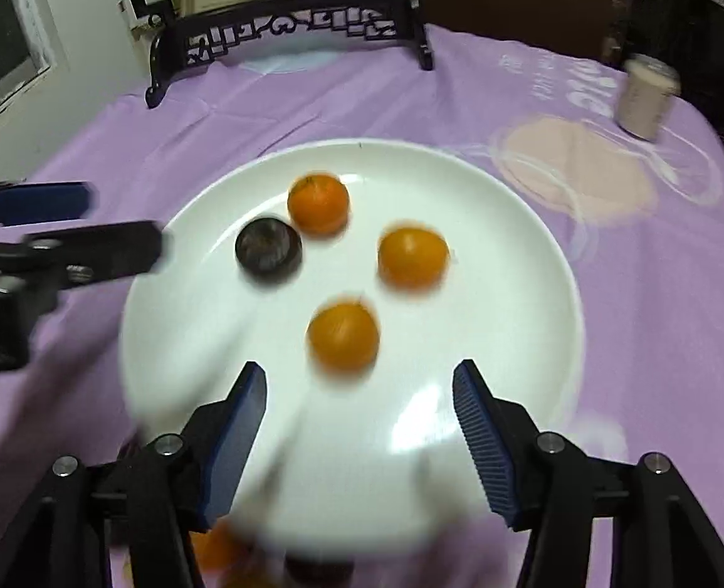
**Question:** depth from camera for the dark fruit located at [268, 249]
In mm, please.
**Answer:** approx. 223 millimetres

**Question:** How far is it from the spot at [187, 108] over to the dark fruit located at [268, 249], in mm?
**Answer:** approx. 304 millimetres

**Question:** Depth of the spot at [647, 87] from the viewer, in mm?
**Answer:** approx. 280 millimetres

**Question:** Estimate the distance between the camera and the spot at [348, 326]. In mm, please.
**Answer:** approx. 180 millimetres

